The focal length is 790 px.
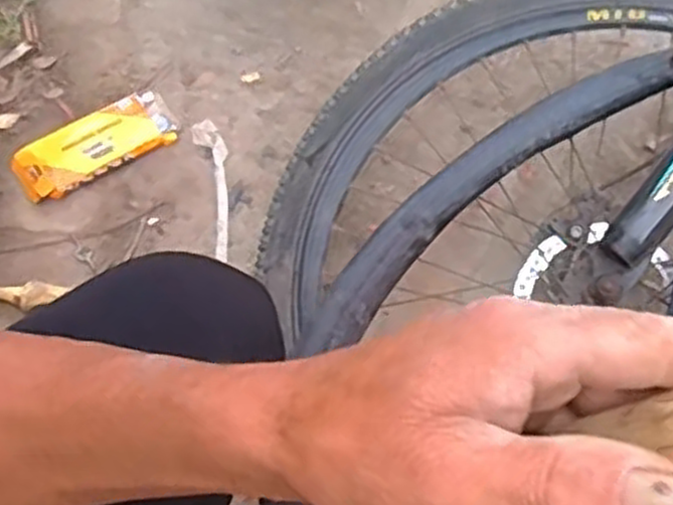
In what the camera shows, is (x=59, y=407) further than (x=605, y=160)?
No

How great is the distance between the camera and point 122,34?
3.345ft

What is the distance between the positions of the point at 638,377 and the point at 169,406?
5.76 inches

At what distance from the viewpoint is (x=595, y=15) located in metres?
0.757

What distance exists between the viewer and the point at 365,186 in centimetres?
89.0

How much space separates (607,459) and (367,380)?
0.068m

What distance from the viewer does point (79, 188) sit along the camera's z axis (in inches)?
35.92

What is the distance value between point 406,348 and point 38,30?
942 millimetres

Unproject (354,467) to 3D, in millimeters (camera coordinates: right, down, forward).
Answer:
(5, 59, 219)

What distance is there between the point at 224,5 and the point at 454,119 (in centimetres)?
34.7

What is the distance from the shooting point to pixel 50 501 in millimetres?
315

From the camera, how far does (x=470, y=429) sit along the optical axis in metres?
0.214

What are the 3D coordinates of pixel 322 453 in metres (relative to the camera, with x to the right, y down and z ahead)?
(-0.004, 0.058, 0.227)

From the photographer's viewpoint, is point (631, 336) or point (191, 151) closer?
point (631, 336)

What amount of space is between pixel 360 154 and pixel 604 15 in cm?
26.5

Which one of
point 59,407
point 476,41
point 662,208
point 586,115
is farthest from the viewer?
point 476,41

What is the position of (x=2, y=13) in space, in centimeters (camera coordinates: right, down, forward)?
(-43.3, -31.0, 104.3)

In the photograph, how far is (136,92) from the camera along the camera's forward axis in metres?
0.984

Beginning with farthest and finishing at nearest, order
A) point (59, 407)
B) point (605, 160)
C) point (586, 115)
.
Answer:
point (605, 160)
point (586, 115)
point (59, 407)

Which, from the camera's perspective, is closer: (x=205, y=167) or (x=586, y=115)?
(x=586, y=115)

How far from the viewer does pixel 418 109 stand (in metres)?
0.916

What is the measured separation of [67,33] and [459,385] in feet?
3.087

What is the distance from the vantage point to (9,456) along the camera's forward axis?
0.983 feet
